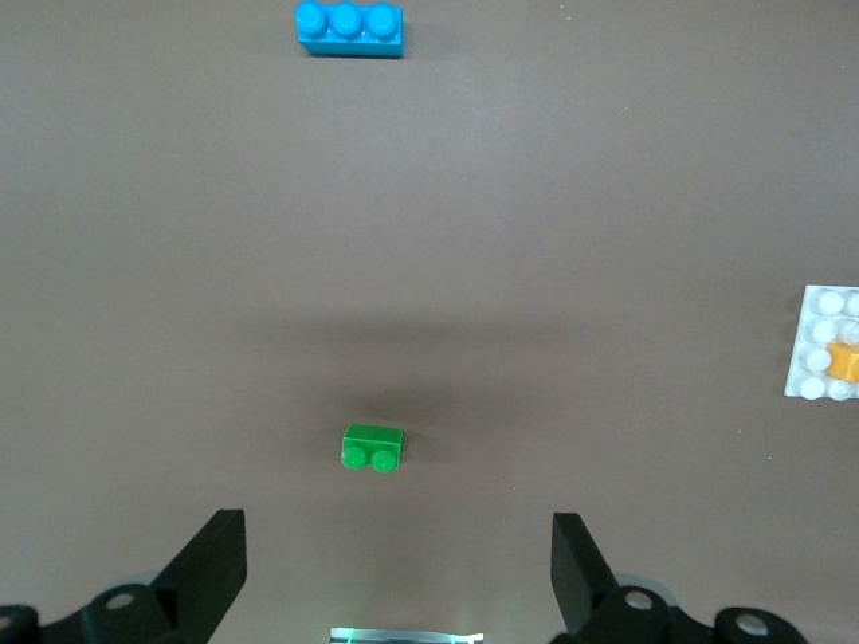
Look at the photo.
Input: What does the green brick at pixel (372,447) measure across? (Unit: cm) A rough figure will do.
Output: Just about 6 centimeters.
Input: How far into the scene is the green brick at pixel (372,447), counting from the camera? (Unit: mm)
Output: 560 millimeters or so.
